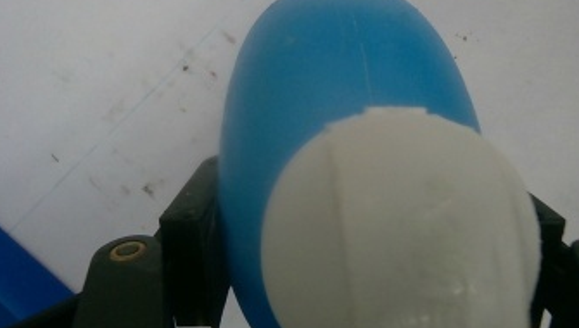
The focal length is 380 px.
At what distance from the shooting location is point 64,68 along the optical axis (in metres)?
0.23

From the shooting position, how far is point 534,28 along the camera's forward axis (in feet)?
0.74

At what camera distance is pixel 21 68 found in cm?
22.6

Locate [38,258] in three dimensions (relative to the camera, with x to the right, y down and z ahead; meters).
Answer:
(-0.149, 0.056, 0.231)

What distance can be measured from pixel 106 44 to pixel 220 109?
3.06 inches

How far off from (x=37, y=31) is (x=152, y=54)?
0.07 metres

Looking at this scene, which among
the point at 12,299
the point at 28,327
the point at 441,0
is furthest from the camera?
the point at 441,0

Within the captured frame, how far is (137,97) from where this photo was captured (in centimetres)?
22.7

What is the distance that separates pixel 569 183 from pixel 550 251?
0.21m

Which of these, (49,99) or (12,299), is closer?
(12,299)

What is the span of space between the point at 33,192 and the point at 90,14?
0.365 feet

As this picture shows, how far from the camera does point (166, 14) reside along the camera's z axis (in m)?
0.22

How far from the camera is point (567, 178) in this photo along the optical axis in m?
0.23

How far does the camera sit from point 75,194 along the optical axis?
229 millimetres

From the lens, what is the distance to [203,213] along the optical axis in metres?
0.08

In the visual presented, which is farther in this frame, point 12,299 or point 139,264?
point 12,299

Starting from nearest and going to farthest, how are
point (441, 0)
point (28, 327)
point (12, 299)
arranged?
point (28, 327), point (12, 299), point (441, 0)

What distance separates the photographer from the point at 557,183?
0.23 metres

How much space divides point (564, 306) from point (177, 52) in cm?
21.8

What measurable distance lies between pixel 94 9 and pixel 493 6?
244 millimetres

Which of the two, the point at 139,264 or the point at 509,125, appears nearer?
the point at 139,264

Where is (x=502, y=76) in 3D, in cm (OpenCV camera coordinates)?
(13.4, -5.5, 22.9)

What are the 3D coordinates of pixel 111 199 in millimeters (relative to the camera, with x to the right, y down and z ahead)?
(-106, 21, 230)
